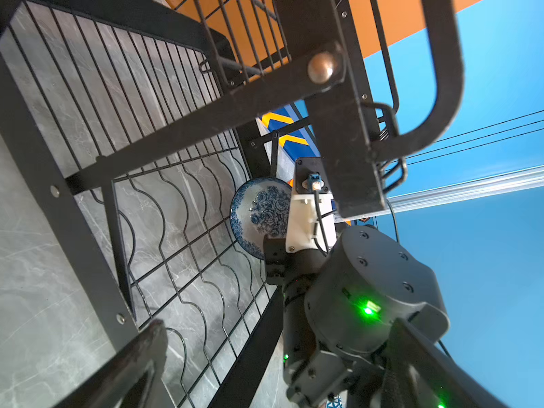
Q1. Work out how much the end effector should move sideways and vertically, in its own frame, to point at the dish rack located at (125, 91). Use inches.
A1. 6.8 inches to the left, 2.9 inches up.

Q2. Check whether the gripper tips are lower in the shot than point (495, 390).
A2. No.

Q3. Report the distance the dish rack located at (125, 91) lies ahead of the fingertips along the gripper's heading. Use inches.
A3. ~9.0 inches.

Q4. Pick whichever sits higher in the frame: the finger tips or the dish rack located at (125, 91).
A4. The dish rack located at (125, 91).

